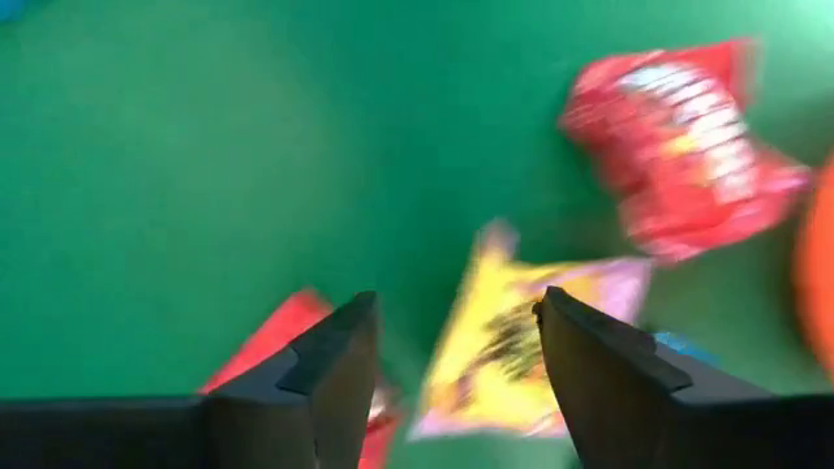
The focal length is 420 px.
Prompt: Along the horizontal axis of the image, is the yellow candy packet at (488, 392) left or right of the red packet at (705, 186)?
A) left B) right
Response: A)

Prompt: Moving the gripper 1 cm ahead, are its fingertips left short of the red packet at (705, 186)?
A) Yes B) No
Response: A)

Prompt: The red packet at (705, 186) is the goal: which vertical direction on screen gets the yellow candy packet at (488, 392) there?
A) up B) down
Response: A)

